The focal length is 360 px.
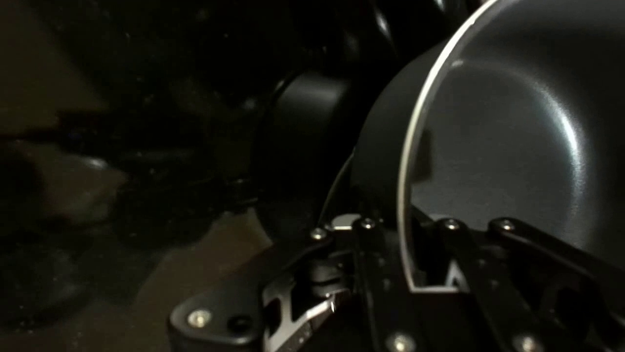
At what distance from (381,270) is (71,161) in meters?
0.14

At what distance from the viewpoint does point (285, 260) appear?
106mm

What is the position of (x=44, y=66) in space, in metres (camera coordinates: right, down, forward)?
(-0.109, -0.045, 0.145)

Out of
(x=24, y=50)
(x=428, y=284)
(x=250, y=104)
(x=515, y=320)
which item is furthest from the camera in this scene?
(x=250, y=104)

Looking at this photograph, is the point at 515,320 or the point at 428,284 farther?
the point at 428,284

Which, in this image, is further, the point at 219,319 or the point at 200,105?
the point at 200,105

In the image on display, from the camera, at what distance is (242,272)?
0.10 metres

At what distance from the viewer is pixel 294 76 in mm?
196

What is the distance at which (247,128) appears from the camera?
0.19 metres

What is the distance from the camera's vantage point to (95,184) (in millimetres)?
157

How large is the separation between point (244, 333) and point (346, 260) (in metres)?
0.05

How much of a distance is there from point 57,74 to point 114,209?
0.06 m

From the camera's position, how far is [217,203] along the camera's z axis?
0.601 ft

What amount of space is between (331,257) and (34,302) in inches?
5.13

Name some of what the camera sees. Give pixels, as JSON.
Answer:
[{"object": "dark pot", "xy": [498, 147]}]

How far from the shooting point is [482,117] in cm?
20.3

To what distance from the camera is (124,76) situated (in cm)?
15.8

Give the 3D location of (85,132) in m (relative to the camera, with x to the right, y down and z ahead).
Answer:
(-0.098, -0.019, 0.154)
